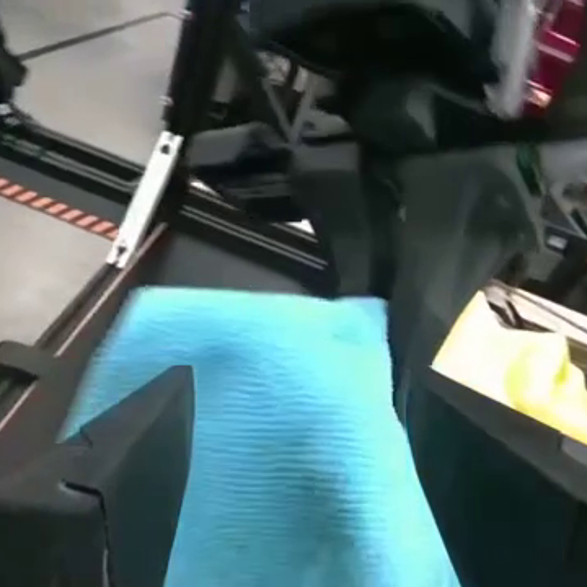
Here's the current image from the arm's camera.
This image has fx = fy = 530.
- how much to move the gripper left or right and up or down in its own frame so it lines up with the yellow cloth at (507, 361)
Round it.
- Move 0.19 m to the right and 0.14 m down.
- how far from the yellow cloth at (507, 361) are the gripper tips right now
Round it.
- It's 0.36 m.
